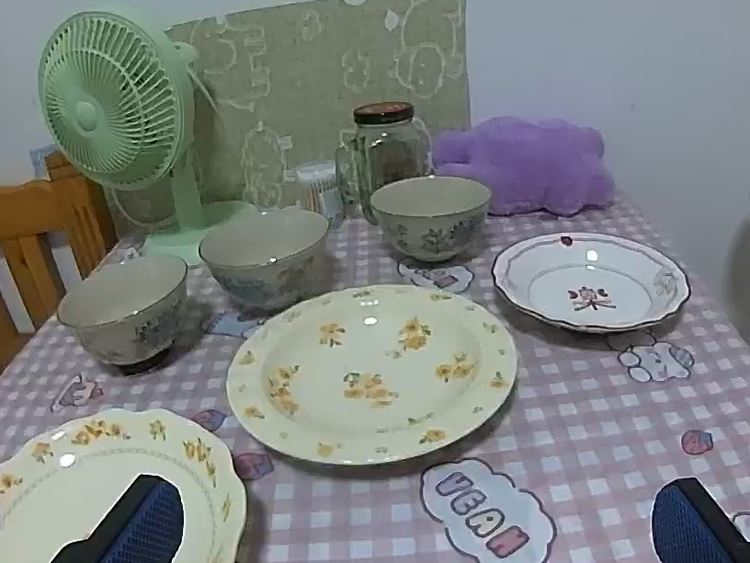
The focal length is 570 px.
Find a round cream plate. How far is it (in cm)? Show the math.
Location: (370, 370)
Edges: (226, 397), (518, 354)
Size in pixels = sqrt((518 - 226)^2 + (397 - 354)^2) = 295 px
Physical size ≈ 20.5 cm
Depth = focal length * physical size / size in pixels = 570 * 20.5 / 295 = 39.6 cm
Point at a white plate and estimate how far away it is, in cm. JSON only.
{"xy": [592, 292], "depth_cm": 50.5}
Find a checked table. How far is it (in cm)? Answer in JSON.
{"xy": [605, 479], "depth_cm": 32.8}
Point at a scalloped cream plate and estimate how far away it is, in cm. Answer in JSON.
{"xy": [89, 499], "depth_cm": 32.1}
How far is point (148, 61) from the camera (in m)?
0.471
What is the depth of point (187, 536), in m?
0.299
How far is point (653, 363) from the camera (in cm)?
41.9
